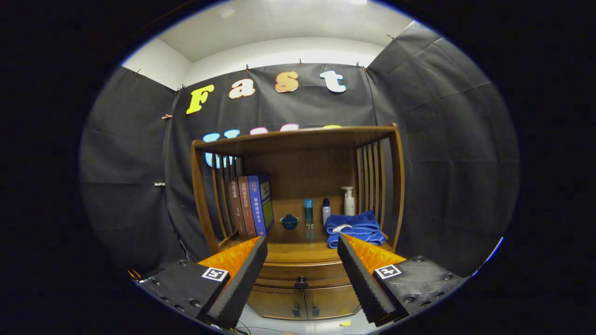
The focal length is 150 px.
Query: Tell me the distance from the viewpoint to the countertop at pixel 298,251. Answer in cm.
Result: about 40.9 centimetres
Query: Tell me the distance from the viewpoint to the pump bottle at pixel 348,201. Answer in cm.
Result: about 58.3 centimetres
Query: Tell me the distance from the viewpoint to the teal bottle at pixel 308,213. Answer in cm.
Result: about 58.5 centimetres
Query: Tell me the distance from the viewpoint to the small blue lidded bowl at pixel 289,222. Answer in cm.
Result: about 57.1 centimetres
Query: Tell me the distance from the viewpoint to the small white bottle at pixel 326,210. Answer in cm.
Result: about 57.1 centimetres
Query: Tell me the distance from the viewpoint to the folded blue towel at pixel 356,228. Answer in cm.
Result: about 40.8 centimetres
